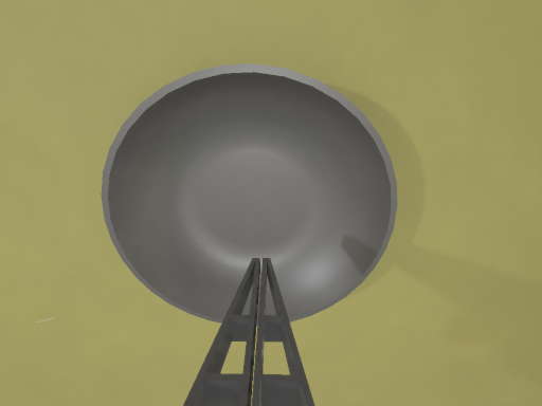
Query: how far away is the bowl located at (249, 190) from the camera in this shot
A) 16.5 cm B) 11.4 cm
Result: A
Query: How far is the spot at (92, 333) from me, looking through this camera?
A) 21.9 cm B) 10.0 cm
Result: A
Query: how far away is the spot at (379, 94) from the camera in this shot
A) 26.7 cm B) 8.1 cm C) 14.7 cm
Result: C
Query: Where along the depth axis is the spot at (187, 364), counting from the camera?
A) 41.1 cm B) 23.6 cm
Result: B
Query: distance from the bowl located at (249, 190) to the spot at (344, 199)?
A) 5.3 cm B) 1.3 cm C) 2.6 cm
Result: A
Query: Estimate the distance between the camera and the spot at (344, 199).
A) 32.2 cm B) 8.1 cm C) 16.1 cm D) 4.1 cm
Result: C
